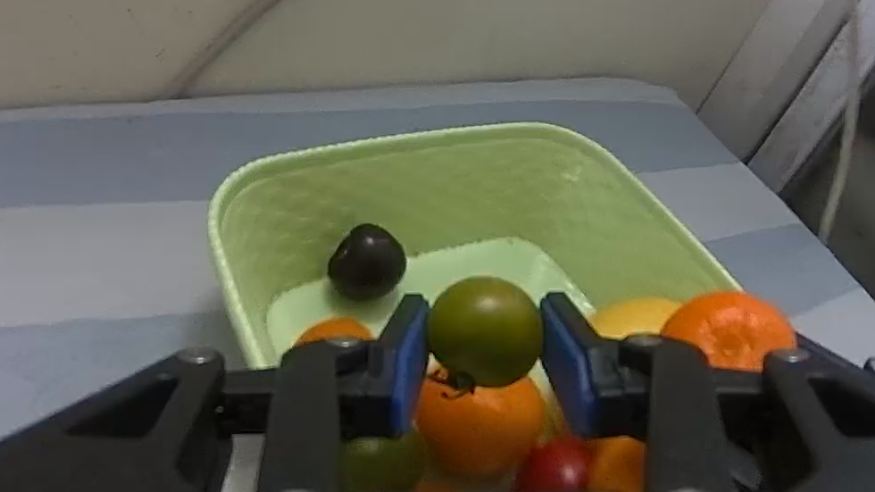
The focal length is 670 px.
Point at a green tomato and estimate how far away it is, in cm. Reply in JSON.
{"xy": [485, 328], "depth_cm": 13.9}
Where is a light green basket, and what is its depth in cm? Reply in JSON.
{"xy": [443, 167], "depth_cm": 25.2}
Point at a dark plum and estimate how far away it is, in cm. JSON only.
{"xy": [367, 261], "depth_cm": 22.6}
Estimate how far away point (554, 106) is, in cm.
40.6
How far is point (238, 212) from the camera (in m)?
0.198
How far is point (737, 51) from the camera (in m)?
0.519
